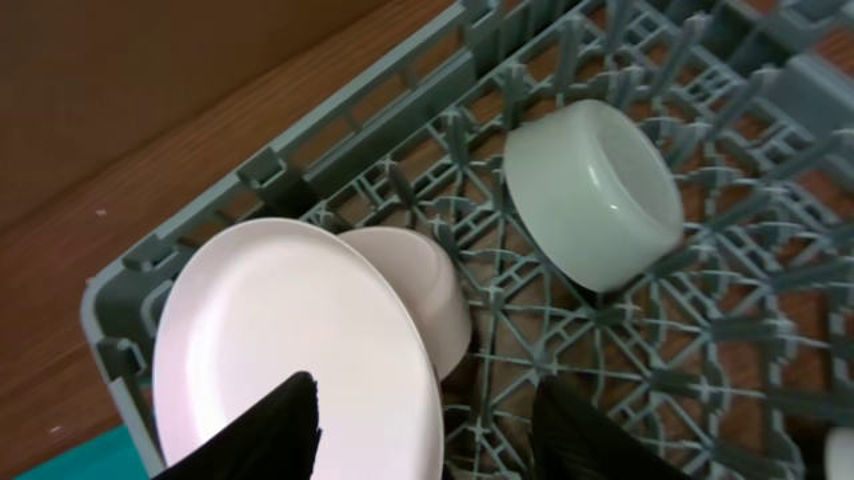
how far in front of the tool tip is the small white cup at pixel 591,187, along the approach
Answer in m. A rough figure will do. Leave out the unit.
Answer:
0.14
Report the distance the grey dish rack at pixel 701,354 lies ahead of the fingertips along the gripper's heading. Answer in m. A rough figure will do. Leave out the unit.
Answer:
0.16
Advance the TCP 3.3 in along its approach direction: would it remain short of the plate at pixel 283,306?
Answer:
yes
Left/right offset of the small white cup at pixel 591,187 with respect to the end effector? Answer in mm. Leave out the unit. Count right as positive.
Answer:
84
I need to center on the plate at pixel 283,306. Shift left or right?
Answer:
left
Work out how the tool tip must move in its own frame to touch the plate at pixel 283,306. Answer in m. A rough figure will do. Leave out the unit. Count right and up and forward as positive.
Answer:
(-0.08, -0.07, 0.14)
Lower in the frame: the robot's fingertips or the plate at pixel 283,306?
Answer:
the robot's fingertips
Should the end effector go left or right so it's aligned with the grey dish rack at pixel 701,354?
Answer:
right
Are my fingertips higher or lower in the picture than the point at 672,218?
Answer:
lower
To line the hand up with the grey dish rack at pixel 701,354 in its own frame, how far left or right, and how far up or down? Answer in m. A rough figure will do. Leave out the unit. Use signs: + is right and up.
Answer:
(0.19, -0.12)
